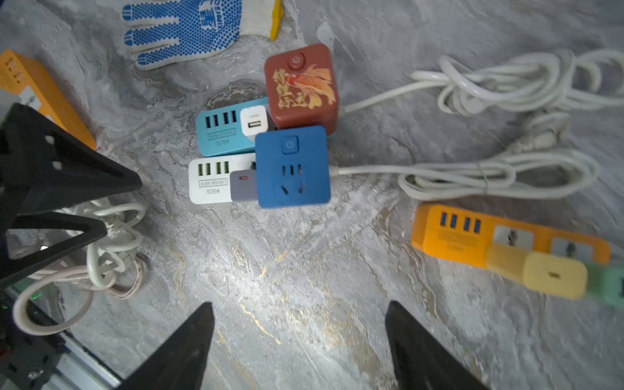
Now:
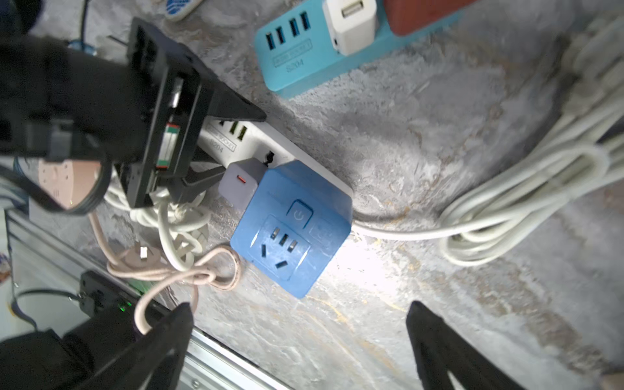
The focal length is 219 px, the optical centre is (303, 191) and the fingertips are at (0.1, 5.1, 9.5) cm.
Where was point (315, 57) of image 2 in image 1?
[236, 140]
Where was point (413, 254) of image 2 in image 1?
[284, 289]
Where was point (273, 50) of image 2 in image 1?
[209, 128]
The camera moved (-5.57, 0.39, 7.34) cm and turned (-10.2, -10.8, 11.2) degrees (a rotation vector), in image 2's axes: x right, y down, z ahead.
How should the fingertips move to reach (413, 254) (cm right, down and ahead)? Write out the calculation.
In image 1: (284, 289)
Lens distortion: small
Without the rotation = (284, 289) rotated by (10.2, 10.8, -11.2) degrees = (340, 244)
Shift in x = 340 - 413 = -73 px
Pixels from centre = 340 - 303 = 37 px
Depth = (focal length · move right - pixels from centre · move ahead) / shift = (219 · (-5.57) - 37 · 7.34) / (-73) = (-1219.83 - 271.58) / (-73) = -1491.41 / (-73) = 20.4 cm
Right of the camera ≈ 10.3 cm
Down from the camera ≈ 5.5 cm
From the fingertips = (right, down, depth) - fingertips = (10.3, 5.5, 20.4) - (0.1, 5.1, 9.5) = (10.2, 0.4, 10.9) cm
Between the fingers? no
